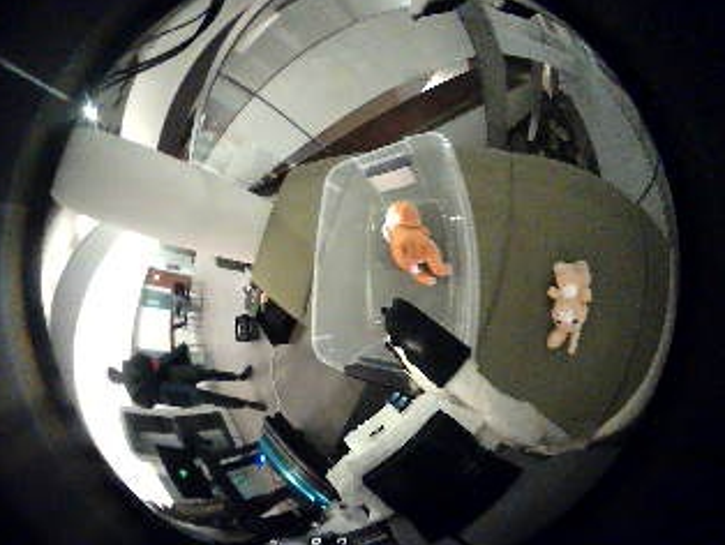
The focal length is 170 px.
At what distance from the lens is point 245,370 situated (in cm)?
160.9

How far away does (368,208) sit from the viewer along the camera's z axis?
0.526 meters

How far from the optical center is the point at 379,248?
0.508 meters

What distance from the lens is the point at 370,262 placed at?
20.26 inches

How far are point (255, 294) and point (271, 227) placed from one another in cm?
86.3

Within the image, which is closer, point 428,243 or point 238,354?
point 428,243

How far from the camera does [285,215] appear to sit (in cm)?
85.2

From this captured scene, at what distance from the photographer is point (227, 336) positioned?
2182 millimetres

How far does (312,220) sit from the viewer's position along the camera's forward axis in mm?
713

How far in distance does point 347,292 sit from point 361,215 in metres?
0.233

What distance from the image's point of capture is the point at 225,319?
2.310 metres

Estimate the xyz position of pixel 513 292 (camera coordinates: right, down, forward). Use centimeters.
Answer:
(33.9, 4.7, 31.1)

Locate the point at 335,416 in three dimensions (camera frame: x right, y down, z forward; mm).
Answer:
(-185, 1027, 1009)

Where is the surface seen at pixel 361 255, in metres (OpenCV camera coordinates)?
(-0.003, -0.050, 0.500)

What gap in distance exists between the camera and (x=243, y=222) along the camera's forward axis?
1030 mm

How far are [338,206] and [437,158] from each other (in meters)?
0.266

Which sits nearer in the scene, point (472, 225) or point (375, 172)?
point (472, 225)

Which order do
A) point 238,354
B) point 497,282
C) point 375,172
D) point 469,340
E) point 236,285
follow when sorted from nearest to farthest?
point 469,340, point 497,282, point 375,172, point 238,354, point 236,285

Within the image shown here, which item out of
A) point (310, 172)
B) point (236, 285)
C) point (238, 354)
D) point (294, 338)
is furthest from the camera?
point (236, 285)

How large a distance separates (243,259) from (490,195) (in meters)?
1.417

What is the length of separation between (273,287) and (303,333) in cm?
63.3

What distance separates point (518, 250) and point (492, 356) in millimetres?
250

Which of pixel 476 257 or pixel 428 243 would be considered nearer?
pixel 476 257
